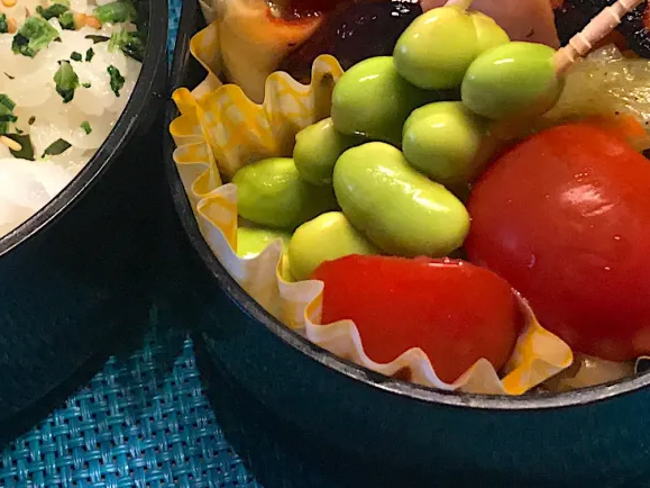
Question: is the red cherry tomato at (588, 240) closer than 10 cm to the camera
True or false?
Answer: false

